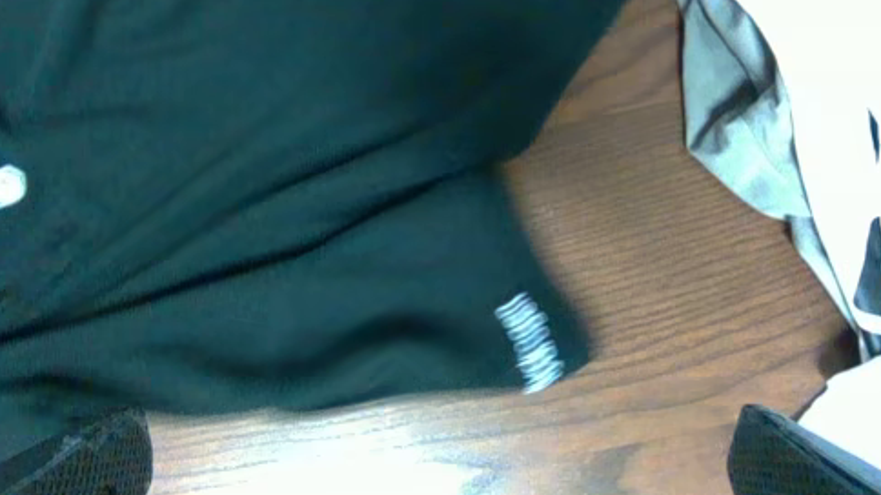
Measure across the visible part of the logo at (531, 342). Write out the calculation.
Real size ~ 5.0 cm
Edge pixels: (514, 297), (547, 384)
Size in the image = sqrt((547 - 514)**2 + (384 - 297)**2) = 93 px
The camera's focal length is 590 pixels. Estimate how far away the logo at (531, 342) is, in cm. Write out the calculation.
Depth = focal length * real size / size in the image = 590 * 5.0 / 93 = 31.7 cm
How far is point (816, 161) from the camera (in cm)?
29.5
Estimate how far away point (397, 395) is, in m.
0.321
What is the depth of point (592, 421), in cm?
31.5
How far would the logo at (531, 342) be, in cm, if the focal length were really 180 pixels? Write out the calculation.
Depth = focal length * real size / size in the image = 180 * 5.0 / 93 = 9.7 cm
